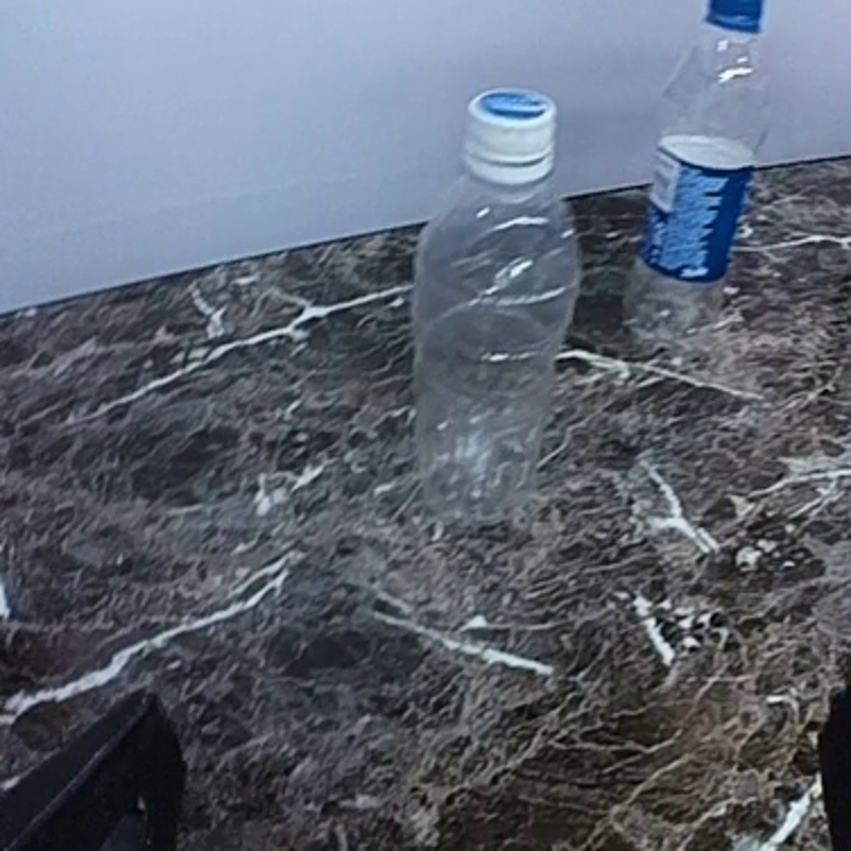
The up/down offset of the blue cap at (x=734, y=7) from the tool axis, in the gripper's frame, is 9.1 centimeters up.
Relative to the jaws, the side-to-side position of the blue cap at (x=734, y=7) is 12.7 centimeters right.
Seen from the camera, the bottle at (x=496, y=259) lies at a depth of 28.2 centimeters.
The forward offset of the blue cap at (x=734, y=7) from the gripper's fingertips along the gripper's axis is 34.8 centimeters.
